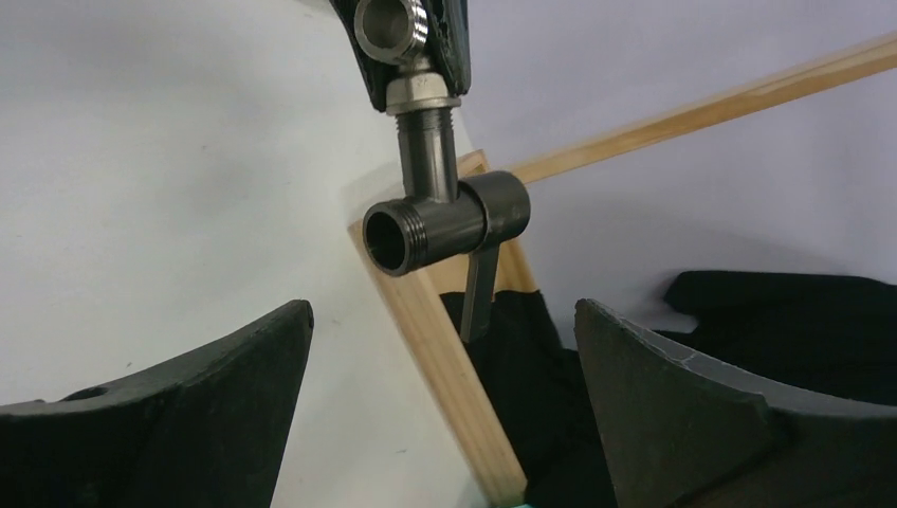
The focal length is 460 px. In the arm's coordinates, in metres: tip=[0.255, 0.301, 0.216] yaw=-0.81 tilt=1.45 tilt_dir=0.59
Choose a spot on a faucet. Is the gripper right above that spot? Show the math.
Faucet: pixel (444, 217)
Spot straight below the gripper: (139, 378)
Error right in the picture ≈ -0.006 m (measured in the arm's xy plane; from this camera angle, the point appears right of the landing spot)
Error up in the picture ≈ 0.029 m
Picture right, in the arm's axes = (cos(yaw), sin(yaw)) = (cos(-0.81), sin(-0.81)) = (0.689, -0.724)
Picture up, in the arm's axes = (-sin(yaw), cos(yaw)) = (0.724, 0.689)
Move = error right · picture right + error up · picture up = -0.006 · (0.689, -0.724) + 0.029 · (0.724, 0.689) = (0.017, 0.024) m
Goal = tip + move = (0.255, 0.301) + (0.017, 0.024) = (0.272, 0.325) m
Distance to move = √(0.017² + 0.024²) = 0.029 m
Lined up (within 0.02 m)? 0.029 ≥ 0.02, so no
